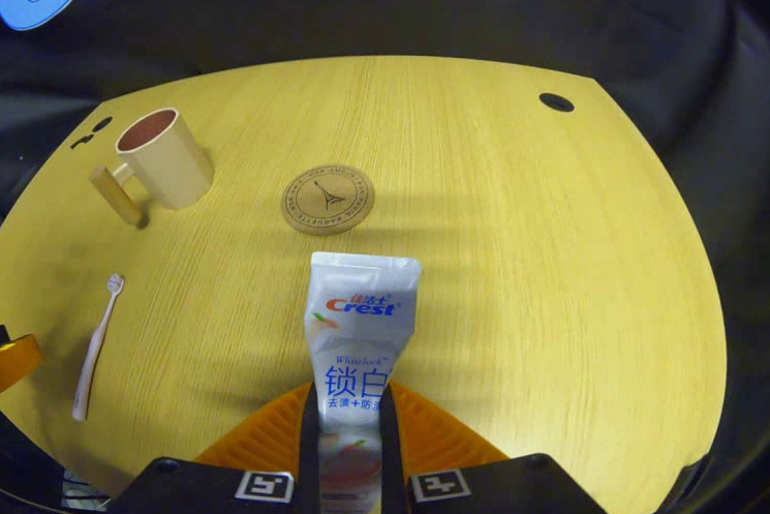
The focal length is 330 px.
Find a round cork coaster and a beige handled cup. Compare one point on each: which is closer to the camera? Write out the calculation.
Round cork coaster: at (328, 200), depth: about 32.7 cm
Beige handled cup: at (158, 150), depth: about 28.5 cm
Depths: 28.5 < 32.7
Answer: beige handled cup
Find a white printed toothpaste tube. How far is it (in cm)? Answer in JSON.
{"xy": [360, 313], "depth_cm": 12.8}
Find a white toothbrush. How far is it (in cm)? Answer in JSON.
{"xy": [117, 279], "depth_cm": 29.7}
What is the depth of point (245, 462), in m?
0.076
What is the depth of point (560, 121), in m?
0.360
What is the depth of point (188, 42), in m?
0.458
